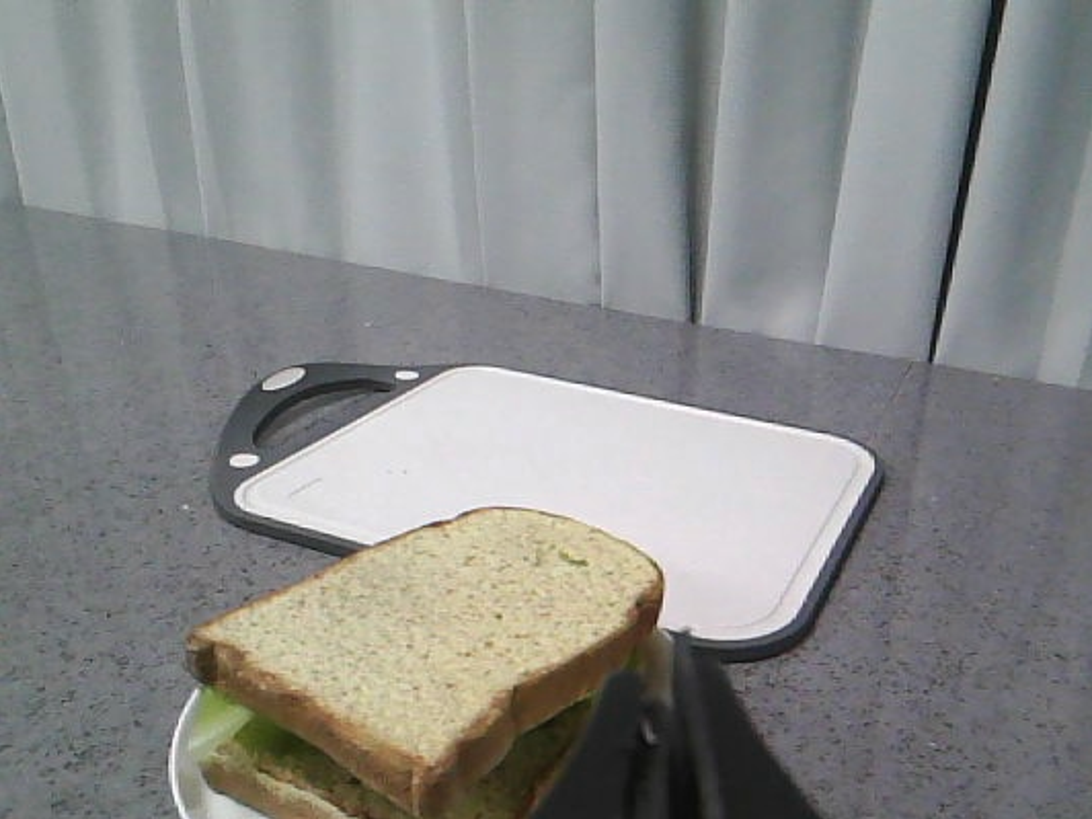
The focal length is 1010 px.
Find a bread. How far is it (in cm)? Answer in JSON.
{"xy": [440, 641], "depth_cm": 33.0}
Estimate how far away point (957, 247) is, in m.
0.749
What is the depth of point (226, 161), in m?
0.961
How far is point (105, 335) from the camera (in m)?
0.750
